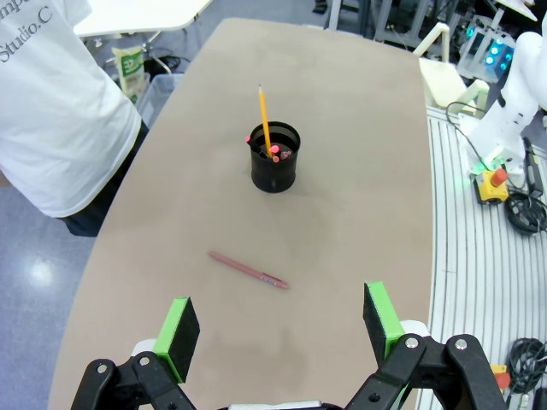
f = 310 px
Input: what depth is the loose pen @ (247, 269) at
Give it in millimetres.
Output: 491 millimetres from the camera.
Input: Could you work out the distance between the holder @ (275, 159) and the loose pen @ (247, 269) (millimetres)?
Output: Somewhere around 180 millimetres.
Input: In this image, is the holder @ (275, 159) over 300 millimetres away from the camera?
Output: Yes
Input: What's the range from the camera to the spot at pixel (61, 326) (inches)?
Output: I'd say 49.9 inches.
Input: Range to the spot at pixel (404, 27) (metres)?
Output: It's roughly 2.137 metres from the lens.
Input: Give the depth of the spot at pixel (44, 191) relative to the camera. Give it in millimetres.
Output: Depth: 572 millimetres.
